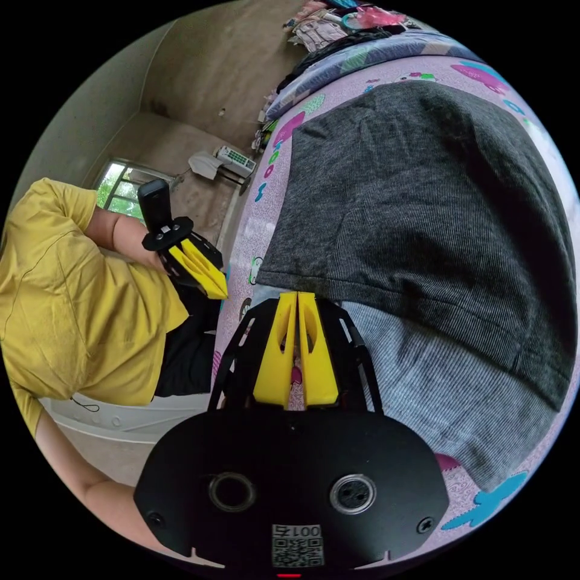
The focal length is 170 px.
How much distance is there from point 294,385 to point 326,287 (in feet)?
0.332

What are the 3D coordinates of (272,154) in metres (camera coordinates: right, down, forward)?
(-0.049, -0.344, 0.332)

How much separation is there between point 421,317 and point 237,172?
3.176 m

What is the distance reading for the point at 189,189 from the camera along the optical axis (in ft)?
6.539

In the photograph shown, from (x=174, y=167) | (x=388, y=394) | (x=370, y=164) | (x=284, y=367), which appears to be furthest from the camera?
(x=174, y=167)

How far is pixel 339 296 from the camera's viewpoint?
0.435 ft

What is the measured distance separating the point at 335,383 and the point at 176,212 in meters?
2.823

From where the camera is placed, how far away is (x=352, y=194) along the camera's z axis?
141 mm

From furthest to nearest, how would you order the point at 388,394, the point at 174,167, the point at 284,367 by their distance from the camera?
the point at 174,167 > the point at 388,394 > the point at 284,367

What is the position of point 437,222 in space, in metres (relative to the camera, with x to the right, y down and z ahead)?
(0.093, -0.048, 0.081)

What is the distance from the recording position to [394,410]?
0.088m

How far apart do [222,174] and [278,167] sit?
8.887 ft

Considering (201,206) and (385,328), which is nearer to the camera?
(385,328)

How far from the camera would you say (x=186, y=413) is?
4.048 ft

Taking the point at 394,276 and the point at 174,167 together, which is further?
the point at 174,167

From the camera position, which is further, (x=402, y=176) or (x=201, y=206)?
(x=201, y=206)

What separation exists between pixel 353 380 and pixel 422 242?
94 millimetres

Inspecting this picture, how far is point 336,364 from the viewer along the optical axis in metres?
0.071

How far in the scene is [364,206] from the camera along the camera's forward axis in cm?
12.7

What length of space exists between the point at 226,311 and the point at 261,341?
279 millimetres

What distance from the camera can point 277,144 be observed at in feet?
1.091

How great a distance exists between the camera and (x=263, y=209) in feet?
0.944

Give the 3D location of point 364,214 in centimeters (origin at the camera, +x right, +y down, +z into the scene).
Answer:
(5.9, -6.8, 12.6)
